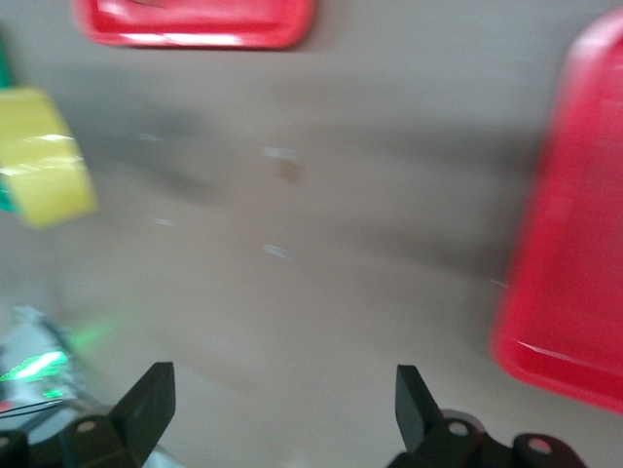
point (487, 313) vs point (439, 90) farther ... Point (487, 313)
point (309, 364) vs point (307, 68) farther ... Point (309, 364)
point (128, 426) vs point (489, 318) farther ... Point (489, 318)
point (491, 423) camera distance ... 450 millimeters
est. distance point (491, 423) to point (439, 90) ... 388 millimeters
